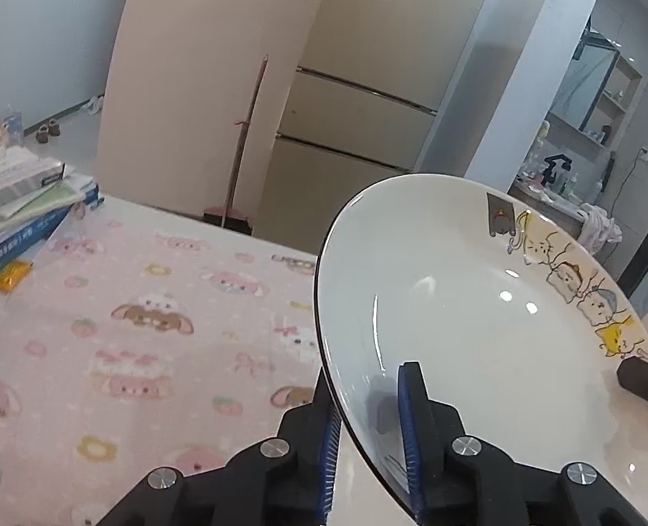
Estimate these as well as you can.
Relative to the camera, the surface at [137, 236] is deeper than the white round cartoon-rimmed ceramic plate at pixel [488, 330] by 14 in.
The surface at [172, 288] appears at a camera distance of 18 in.
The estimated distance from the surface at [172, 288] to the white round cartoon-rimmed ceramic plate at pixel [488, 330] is 15 in.
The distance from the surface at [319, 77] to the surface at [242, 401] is 44 in.
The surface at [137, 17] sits 53 in from the camera.
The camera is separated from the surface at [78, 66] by 101 in.
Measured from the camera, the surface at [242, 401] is 14 in away.
